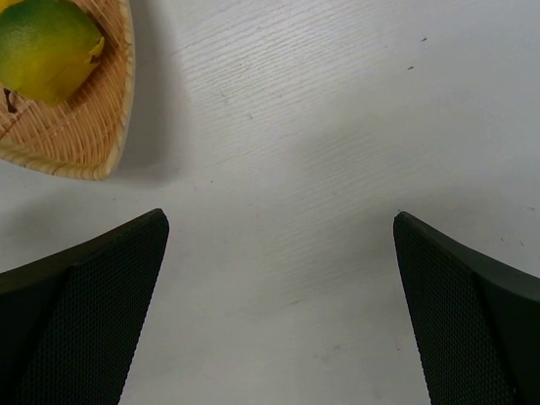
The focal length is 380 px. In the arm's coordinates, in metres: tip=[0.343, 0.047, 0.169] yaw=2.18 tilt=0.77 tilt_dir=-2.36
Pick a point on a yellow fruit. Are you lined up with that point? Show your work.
Yellow fruit: pixel (44, 45)
Where the gripper would land, going straight down: (320, 172)
Error right in the image ≈ -0.180 m
Error up in the image ≈ 0.088 m
Image right, in the arm's axes = (cos(yaw), sin(yaw)) = (cos(2.18), sin(2.18)) = (-0.572, 0.820)
Image up, in the arm's axes = (-sin(yaw), cos(yaw)) = (-0.820, -0.572)
Move = error right * image right + error up * image up = -0.180 * (-0.572, 0.820) + 0.088 * (-0.820, -0.572) = (0.031, -0.198) m
New position = tip + move = (0.343, 0.047) + (0.031, -0.198) = (0.374, -0.151) m
Distance to move = sqrt(0.031^2 + (-0.198)^2) = 0.200 m
Lined up (within 0.02 m)? 0.200 >= 0.02, so no
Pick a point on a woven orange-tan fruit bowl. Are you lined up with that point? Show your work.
Woven orange-tan fruit bowl: pixel (72, 140)
Where the gripper would land, going straight down: (320, 172)
Error right in the image ≈ -0.192 m
Error up in the image ≈ 0.023 m
Image right, in the arm's axes = (cos(yaw), sin(yaw)) = (cos(2.18), sin(2.18)) = (-0.572, 0.820)
Image up, in the arm's axes = (-sin(yaw), cos(yaw)) = (-0.820, -0.572)
Move = error right * image right + error up * image up = -0.192 * (-0.572, 0.820) + 0.023 * (-0.820, -0.572) = (0.091, -0.171) m
New position = tip + move = (0.343, 0.047) + (0.091, -0.171) = (0.434, -0.124) m
Distance to move = sqrt(0.091^2 + (-0.171)^2) = 0.194 m
Lined up (within 0.02 m)? 0.194 >= 0.02, so no
